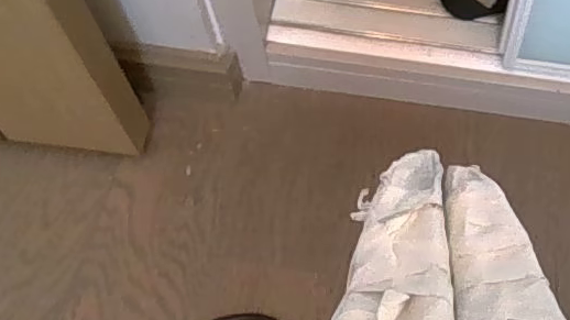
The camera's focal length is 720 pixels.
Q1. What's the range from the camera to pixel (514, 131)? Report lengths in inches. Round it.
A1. 32

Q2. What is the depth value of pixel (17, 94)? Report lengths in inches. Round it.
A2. 29

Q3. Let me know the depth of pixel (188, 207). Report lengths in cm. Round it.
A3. 81

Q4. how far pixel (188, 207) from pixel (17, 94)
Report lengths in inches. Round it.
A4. 8

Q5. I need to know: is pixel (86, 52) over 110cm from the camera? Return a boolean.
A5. False

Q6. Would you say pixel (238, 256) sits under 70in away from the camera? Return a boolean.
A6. True

